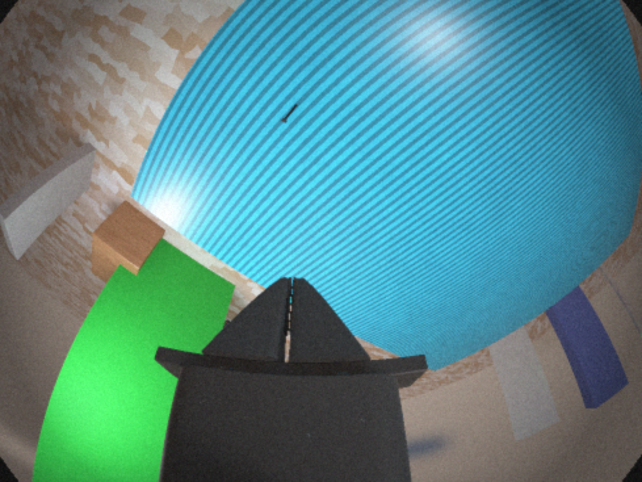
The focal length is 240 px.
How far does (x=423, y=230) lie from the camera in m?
0.400

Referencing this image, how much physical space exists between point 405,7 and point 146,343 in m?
1.391

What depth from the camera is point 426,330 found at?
24.79 inches

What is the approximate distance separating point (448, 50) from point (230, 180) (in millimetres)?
367

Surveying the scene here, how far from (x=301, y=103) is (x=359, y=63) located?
0.297ft

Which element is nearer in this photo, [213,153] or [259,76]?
[259,76]

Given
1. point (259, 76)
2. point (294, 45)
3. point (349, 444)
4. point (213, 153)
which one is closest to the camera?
point (349, 444)

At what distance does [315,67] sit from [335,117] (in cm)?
7.2

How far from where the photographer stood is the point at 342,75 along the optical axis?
9.80 inches

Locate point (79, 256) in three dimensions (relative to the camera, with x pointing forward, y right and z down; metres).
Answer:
(1.402, -2.215, 0.147)

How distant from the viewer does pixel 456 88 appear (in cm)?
24.6

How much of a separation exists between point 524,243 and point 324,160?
1.613ft

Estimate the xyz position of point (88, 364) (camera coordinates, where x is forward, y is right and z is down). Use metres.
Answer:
(0.575, -0.985, 0.525)

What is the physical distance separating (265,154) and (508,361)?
2142 mm

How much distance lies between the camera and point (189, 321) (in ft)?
3.660

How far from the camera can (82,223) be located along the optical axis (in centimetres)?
117.5

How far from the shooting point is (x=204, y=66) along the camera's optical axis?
0.757ft

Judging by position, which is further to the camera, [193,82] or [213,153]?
[213,153]

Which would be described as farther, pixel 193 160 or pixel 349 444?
pixel 193 160

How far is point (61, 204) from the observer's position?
74.7 centimetres

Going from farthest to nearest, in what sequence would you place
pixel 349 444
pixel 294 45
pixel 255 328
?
pixel 294 45, pixel 255 328, pixel 349 444

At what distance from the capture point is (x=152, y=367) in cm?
81.7

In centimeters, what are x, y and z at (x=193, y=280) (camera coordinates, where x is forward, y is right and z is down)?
(128.0, -75.8, 23.5)
